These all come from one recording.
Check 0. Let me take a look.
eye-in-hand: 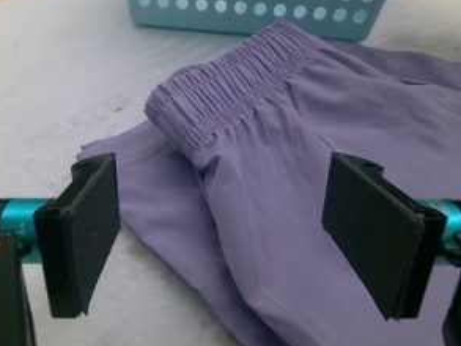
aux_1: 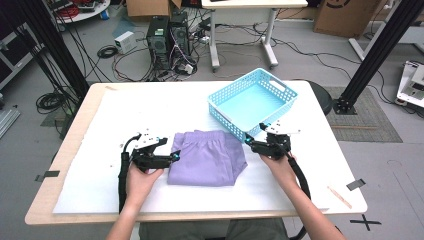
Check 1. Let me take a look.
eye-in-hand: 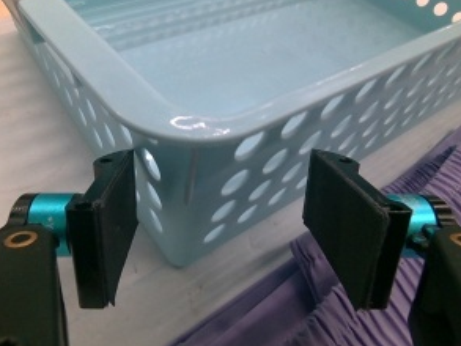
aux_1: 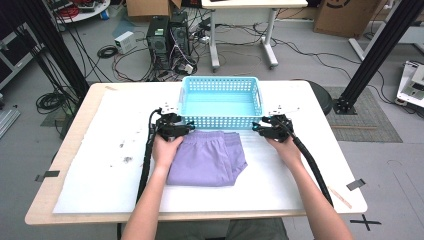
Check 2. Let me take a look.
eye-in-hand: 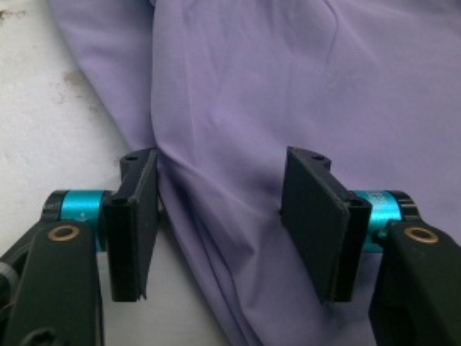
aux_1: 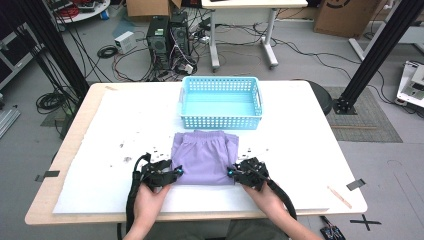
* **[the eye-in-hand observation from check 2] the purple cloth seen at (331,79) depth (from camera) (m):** 0.127
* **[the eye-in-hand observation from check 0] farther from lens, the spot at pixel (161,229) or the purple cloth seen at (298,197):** purple cloth seen at (298,197)
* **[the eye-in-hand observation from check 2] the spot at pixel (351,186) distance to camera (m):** 0.109
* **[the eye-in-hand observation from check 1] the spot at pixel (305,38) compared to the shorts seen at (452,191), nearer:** shorts seen at (452,191)
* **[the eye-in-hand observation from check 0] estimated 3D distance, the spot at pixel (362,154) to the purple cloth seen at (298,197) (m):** 0.046
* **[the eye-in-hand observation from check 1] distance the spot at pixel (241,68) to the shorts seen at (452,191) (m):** 0.135
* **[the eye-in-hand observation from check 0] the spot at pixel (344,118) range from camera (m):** 0.199
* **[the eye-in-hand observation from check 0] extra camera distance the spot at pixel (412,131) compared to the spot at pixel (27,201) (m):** 0.124
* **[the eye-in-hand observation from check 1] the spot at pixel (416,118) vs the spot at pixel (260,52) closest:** spot at pixel (416,118)
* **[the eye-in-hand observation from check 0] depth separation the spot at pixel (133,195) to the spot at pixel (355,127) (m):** 0.044
